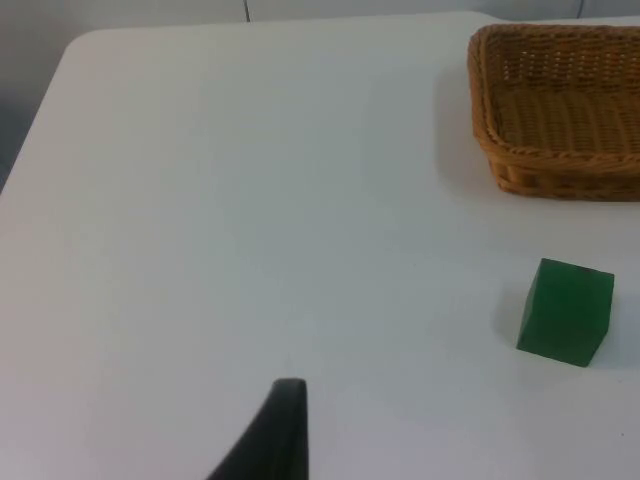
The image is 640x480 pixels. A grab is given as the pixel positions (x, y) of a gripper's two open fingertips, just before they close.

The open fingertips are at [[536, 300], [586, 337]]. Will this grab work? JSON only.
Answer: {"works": false, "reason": "too_narrow"}

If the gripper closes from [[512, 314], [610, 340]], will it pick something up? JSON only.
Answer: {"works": true}

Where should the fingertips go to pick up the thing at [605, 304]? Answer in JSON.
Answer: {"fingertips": [[511, 303], [614, 330]]}

